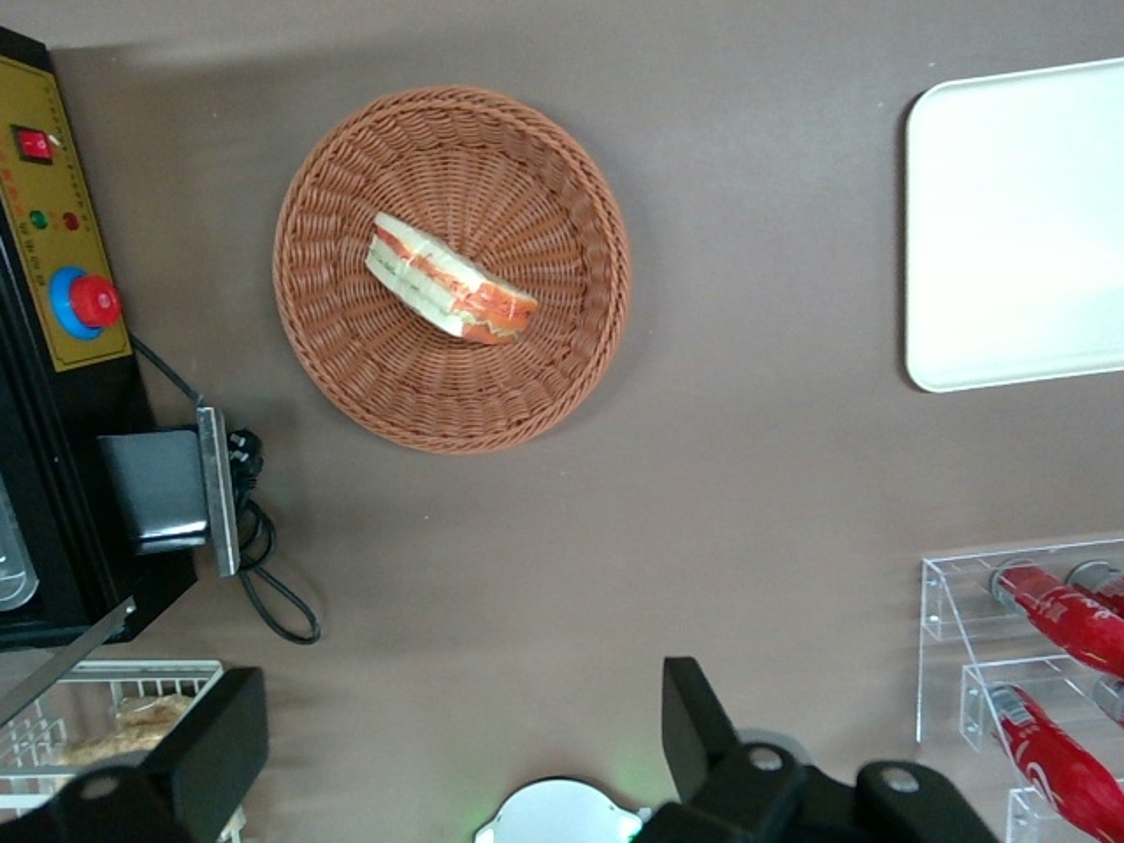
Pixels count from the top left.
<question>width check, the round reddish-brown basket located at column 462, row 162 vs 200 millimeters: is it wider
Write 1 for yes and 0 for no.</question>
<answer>1</answer>
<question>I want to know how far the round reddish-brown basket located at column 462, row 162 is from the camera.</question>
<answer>~22.5 inches.</answer>
